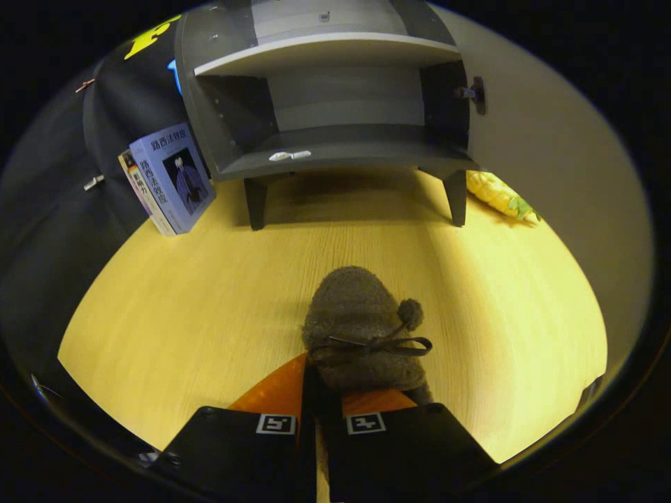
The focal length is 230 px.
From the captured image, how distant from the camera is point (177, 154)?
34.3cm

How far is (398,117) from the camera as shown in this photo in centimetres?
43.6

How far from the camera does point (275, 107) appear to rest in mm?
437

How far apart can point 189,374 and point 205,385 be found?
0.099ft

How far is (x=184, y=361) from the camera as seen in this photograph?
194 mm

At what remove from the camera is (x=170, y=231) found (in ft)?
1.327

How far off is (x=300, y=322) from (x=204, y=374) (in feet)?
0.453

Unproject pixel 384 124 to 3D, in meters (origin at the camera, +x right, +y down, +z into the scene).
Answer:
(0.123, -0.352, 0.449)

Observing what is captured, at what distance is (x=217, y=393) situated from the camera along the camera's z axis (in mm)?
165

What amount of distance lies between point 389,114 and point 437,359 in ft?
1.840

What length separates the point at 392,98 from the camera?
39.9 centimetres

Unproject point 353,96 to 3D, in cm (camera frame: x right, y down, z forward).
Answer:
(4.9, -42.3, 40.9)

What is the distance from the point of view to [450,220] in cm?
35.1

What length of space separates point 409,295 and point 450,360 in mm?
101

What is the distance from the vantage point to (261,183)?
35.6 centimetres

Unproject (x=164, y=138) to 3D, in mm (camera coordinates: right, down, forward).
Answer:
(-331, -260, 286)
